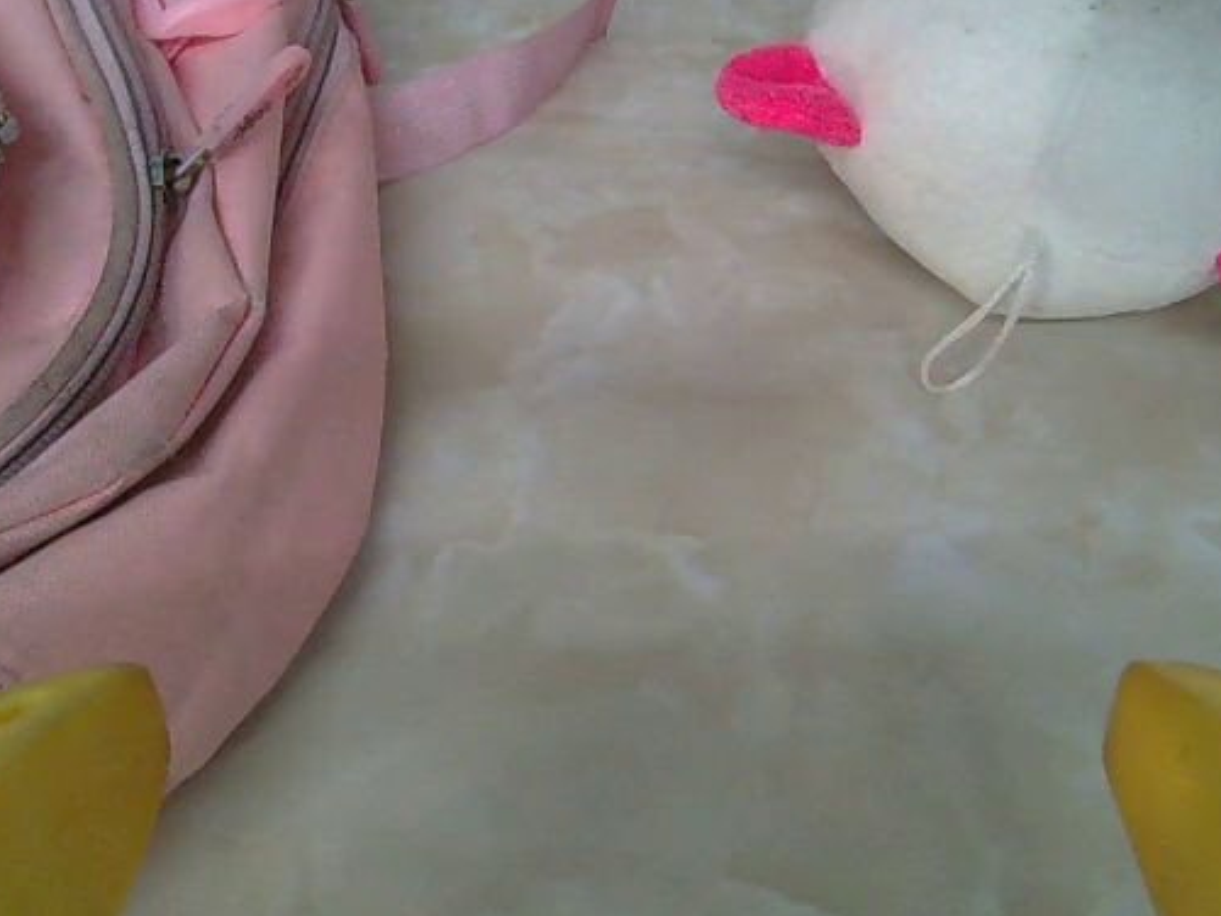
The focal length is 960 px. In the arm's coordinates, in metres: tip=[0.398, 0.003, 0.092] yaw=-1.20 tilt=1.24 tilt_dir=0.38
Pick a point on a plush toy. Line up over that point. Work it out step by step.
Plush toy: pixel (1073, 123)
Where the gripper would land: below the picture
Offset right in the picture ≈ 0.091 m
Offset up in the picture ≈ 0.131 m
Picture right, in the arm's axes = (cos(yaw), sin(yaw)) = (cos(-1.20), sin(-1.20)) = (0.362, -0.932)
Picture up, in the arm's axes = (-sin(yaw), cos(yaw)) = (0.932, 0.362)
Move = offset right · picture right + offset up · picture up = 0.091 · (0.362, -0.932) + 0.131 · (0.932, 0.362) = (0.155, -0.037) m
Target = tip + move = (0.398, 0.003) + (0.155, -0.037) = (0.553, -0.034) m
Length of the move = √(0.155² + (-0.037)²) = 0.159 m
Lined up before moving (within 0.02 m)? 0.159 ≥ 0.02, so no
